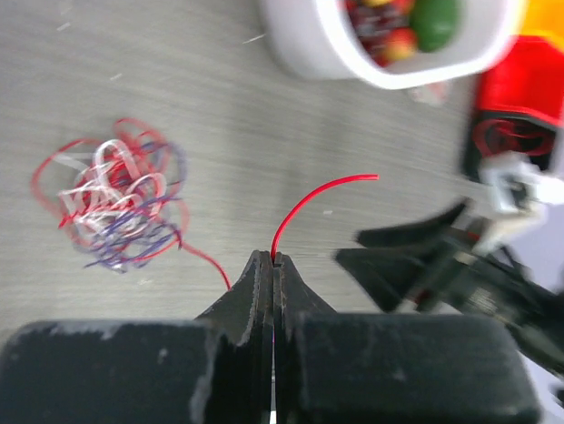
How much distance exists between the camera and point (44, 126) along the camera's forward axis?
31.7cm

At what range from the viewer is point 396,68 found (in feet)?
1.429

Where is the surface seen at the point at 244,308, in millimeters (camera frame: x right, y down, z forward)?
(-9, 23, 85)

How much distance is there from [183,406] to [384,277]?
31.4cm

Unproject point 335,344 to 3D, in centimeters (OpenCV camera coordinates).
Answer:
(0.5, 1.2, 3.3)

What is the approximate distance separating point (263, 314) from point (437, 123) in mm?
593

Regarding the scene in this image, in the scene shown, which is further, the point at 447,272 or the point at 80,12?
the point at 80,12

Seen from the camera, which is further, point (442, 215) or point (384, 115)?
point (384, 115)

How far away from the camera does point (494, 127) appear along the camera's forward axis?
0.600m

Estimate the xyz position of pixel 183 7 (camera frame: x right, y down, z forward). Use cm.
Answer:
(-10.1, -20.7, 35.9)

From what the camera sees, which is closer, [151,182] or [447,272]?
[447,272]

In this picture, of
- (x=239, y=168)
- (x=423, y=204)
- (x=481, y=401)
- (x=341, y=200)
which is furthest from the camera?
(x=423, y=204)

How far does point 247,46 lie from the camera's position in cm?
40.0

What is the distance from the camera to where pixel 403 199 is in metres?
0.577

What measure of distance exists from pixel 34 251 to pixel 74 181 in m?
0.074

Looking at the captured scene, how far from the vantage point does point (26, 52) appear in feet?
0.989

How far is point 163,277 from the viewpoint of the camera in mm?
397

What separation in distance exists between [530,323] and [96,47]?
1.447 feet

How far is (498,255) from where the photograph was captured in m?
0.287

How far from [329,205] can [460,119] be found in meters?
0.308

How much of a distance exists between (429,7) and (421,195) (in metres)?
0.287

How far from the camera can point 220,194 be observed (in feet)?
1.360

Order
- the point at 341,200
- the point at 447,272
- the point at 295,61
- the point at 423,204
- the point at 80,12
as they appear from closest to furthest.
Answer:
1. the point at 447,272
2. the point at 80,12
3. the point at 295,61
4. the point at 341,200
5. the point at 423,204
